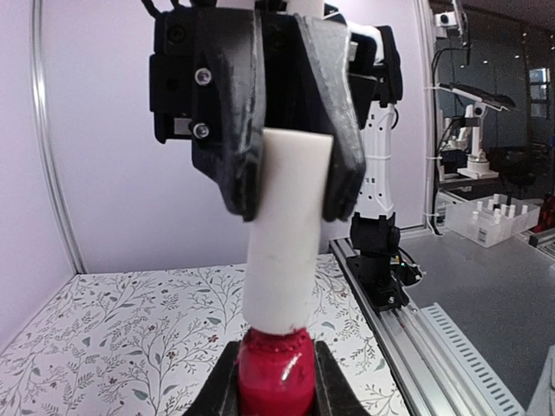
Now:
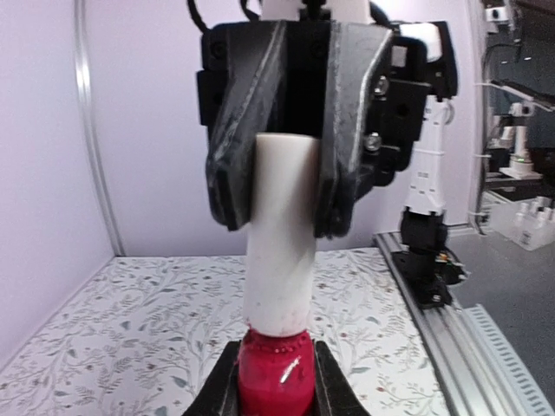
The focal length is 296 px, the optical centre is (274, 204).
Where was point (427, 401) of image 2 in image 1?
[385, 401]
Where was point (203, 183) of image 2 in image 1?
[157, 197]
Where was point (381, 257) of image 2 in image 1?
[336, 263]
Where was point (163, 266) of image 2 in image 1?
[122, 282]
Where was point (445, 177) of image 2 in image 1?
[398, 180]
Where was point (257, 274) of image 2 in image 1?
moved
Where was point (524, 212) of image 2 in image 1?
[479, 210]
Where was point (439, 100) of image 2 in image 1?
[383, 105]
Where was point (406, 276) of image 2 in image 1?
[360, 280]
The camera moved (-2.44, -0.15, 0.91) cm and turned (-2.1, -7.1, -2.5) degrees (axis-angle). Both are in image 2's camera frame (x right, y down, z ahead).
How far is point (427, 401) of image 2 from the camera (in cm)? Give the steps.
In image 1: (385, 401)
Lens distortion: too large to triangulate
Depth ~ 27.3 cm
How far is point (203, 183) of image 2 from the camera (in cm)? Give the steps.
In image 1: (157, 197)
Lens distortion: too large to triangulate
Depth ~ 72.7 cm
